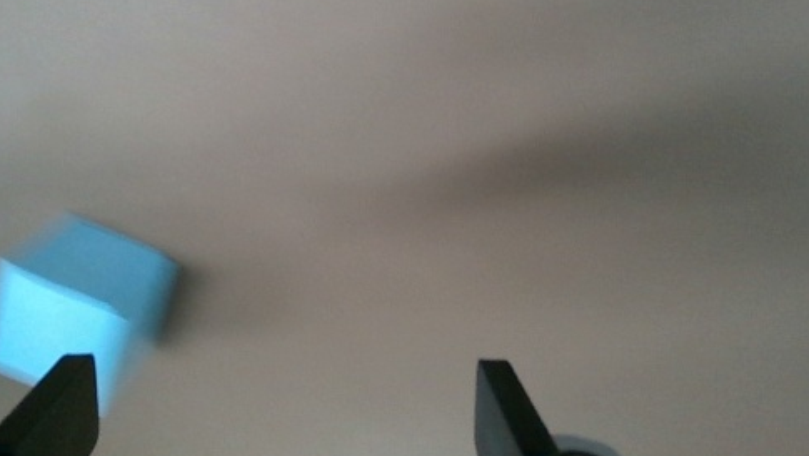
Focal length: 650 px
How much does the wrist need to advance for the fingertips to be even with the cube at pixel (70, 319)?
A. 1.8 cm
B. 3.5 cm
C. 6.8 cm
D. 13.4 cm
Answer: D
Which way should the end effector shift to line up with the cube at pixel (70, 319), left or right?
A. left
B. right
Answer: A
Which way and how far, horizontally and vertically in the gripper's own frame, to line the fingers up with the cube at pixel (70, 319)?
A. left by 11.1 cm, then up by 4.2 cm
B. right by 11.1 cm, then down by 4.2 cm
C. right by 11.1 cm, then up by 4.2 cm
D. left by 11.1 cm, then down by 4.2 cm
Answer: D
